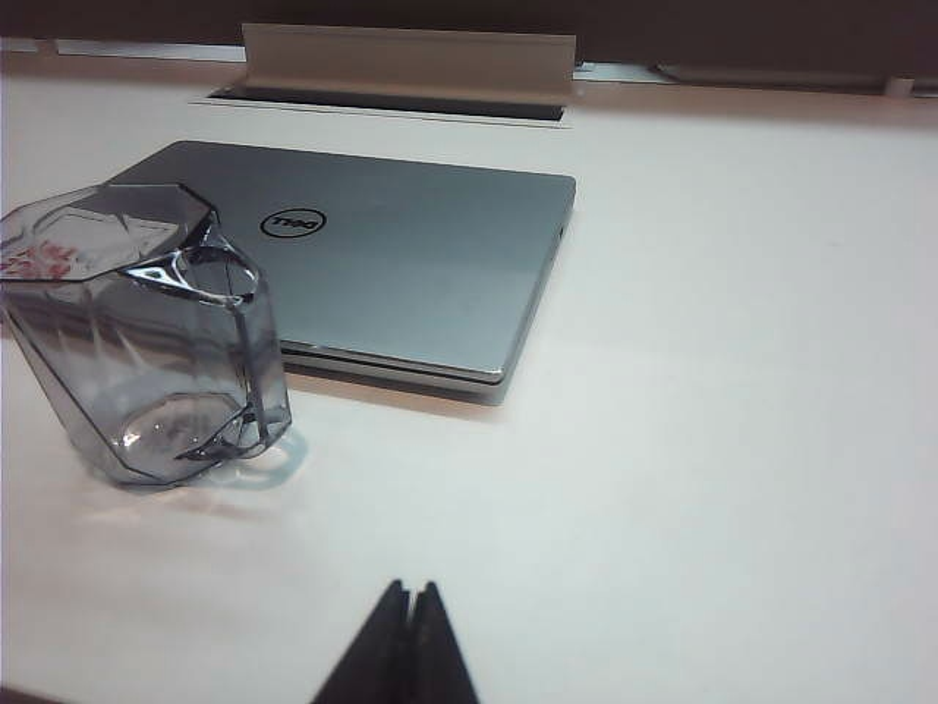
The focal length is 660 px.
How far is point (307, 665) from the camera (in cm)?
21.2
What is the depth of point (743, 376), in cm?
32.3
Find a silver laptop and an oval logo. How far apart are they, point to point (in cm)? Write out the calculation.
Silver laptop: at (405, 267), depth ≈ 37.1 cm
Oval logo: at (290, 223), depth ≈ 41.6 cm
Difference across the image ≈ 8.3 cm
Depth difference = 41.6 - 37.1 = 4.5 cm
Distance = √(difference across the image² + depth difference²) = √(8.3² + 4.5²) = 9.4 cm
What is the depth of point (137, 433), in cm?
25.4
